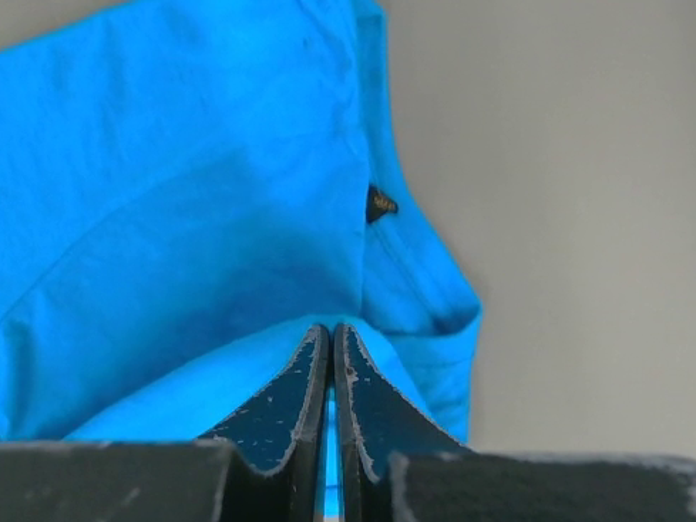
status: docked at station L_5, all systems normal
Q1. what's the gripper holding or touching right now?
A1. its closed fingertips seem to be at the edge of the blue fabric, maybe pinching it.

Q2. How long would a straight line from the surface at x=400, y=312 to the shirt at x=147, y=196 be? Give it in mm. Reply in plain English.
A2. Going straight from the surface at x=400, y=312 to the shirt at x=147, y=196 covers 129 mm.

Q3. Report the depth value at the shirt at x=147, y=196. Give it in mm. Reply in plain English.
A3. From the lens, the shirt at x=147, y=196 is about 249 mm away.

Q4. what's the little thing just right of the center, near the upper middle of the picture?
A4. a small dark brown pointed bit

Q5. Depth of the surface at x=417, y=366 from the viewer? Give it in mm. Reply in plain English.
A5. From the lens, the surface at x=417, y=366 is about 272 mm away.

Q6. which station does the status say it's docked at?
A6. it's docked at station L_5.

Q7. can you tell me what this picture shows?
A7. a robot gripper with dark fingers is over a piece of bright blue folded fabric lying on a plain greyish surface.

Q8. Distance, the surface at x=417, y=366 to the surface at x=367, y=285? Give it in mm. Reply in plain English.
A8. The surface at x=367, y=285 lies at a distance from the surface at x=417, y=366 of about 47 mm.

